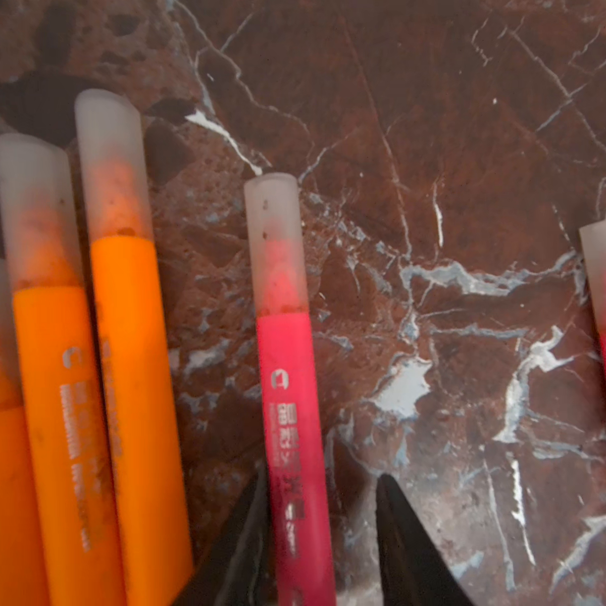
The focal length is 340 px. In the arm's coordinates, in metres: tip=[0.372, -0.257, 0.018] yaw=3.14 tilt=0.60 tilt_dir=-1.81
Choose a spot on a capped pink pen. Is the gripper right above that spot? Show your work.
Capped pink pen: pixel (291, 399)
Spot straight below the gripper: (320, 498)
Gap right in the image ≈ -0.009 m
Gap up in the image ≈ 0.026 m
Image right, in the arm's axes = (cos(yaw), sin(yaw)) = (cos(3.14), sin(3.14)) = (-1.000, 0.002)
Image up, in the arm's axes = (-sin(yaw), cos(yaw)) = (-0.002, -1.000)
Move = gap right × image right + gap up × image up = -0.009 × (-1.000, 0.002) + 0.026 × (-0.002, -1.000) = (0.009, -0.026) m
Goal = tip + move = (0.372, -0.257) + (0.009, -0.026) = (0.381, -0.283) m
Length of the move = √(0.009² + (-0.026)²) = 0.028 m
Lined up (within 0.02 m)? 0.028 ≥ 0.02, so no
